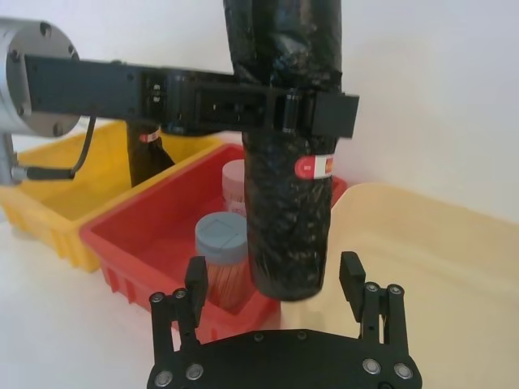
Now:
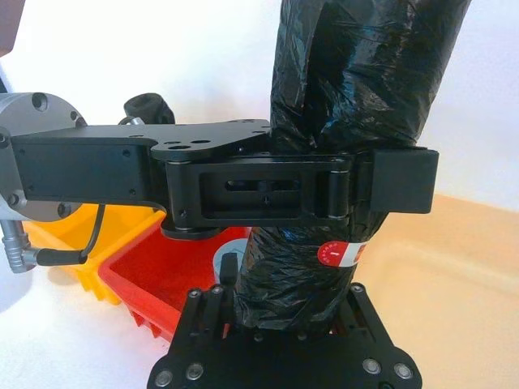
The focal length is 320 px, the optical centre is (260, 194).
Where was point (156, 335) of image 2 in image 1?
[130, 302]
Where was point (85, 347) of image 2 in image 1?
[58, 311]
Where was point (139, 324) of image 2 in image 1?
[114, 291]
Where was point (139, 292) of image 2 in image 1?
[120, 254]
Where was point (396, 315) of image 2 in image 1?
hidden
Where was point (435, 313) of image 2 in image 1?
hidden
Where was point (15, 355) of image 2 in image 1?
out of view
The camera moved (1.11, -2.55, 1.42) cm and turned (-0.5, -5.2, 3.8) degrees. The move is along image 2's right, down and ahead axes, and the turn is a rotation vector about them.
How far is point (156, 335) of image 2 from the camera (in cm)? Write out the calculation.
In image 1: (130, 302)
Lens distortion: small
Corrected for the turn = (130, 302) rotated by (0.5, 5.2, -3.8) degrees = (170, 303)
Disparity in y = 303 - 335 = -32 px
Pixels from centre = 303 - 194 = 109 px
Depth = (focal length × move down - pixels from centre × move ahead) / disparity = (320 × (-2.55) - 109 × 1.42) / (-32) = (-816 - 154.78) / (-32) = -970.78 / (-32) = 30.3 cm
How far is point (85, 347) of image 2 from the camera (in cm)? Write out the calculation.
In image 1: (58, 311)
Lens distortion: small
Corrected for the turn = (58, 311) rotated by (0.5, 5.2, -3.8) degrees = (105, 314)
Disparity in y = 314 - 347 = -33 px
Pixels from centre = 314 - 194 = 120 px
Depth = (focal length × move down - pixels from centre × move ahead) / disparity = (320 × (-2.55) - 120 × 1.42) / (-33) = (-816 - 170.4) / (-33) = -986.4 / (-33) = 29.9 cm
